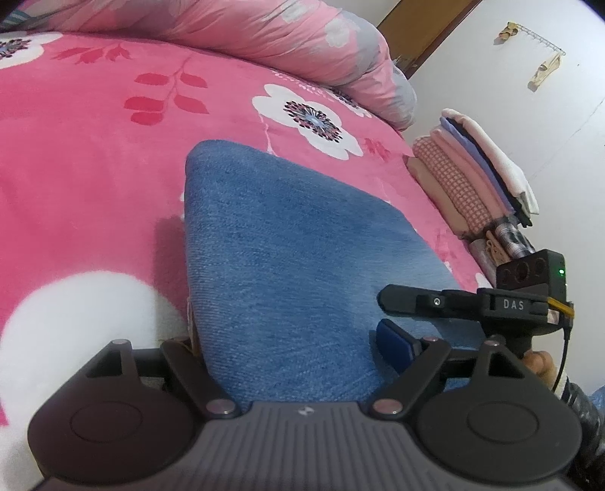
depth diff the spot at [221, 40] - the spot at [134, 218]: 270 mm.
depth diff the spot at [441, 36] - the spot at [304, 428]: 1357 mm.
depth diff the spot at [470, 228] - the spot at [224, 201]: 426 mm.
